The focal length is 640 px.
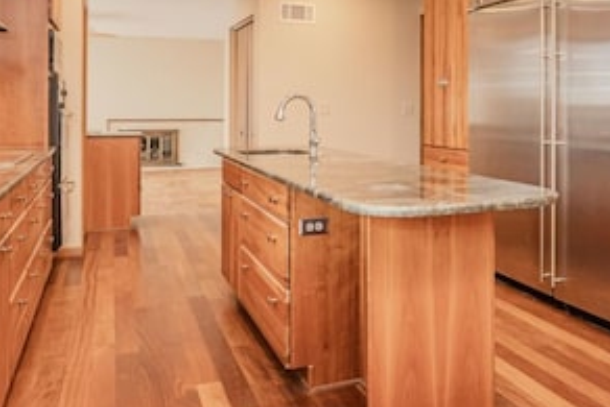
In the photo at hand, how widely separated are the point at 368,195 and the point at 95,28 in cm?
992

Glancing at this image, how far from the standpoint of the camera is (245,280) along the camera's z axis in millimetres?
3645

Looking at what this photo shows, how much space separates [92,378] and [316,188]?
1478 millimetres

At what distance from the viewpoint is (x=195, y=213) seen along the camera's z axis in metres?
7.24

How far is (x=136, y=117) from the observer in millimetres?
12038

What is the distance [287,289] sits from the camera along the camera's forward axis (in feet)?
9.25

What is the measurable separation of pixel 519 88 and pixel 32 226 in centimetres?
283

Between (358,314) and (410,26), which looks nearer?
(358,314)

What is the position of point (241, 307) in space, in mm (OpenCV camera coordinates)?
(-347, 593, 3999)

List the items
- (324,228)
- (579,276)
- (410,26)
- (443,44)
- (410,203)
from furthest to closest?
(410,26) → (443,44) → (579,276) → (324,228) → (410,203)

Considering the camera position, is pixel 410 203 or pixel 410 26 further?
pixel 410 26

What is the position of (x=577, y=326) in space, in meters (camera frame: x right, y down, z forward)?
(1.48, 0.67, 3.43)

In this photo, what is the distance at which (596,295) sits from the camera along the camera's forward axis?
11.0ft

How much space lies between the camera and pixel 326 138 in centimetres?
619

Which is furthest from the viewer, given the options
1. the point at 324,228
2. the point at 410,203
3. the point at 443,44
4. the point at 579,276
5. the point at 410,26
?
the point at 410,26

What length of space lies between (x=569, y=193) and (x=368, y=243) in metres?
1.91

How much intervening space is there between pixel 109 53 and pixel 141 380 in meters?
9.78

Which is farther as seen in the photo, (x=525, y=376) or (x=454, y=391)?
(x=525, y=376)

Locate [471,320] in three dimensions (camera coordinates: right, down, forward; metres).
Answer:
(0.58, 0.40, 2.23)

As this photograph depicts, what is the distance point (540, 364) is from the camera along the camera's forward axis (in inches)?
117

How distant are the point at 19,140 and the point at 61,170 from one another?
2.50 feet

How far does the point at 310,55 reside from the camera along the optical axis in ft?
19.7

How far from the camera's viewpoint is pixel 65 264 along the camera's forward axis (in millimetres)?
5204
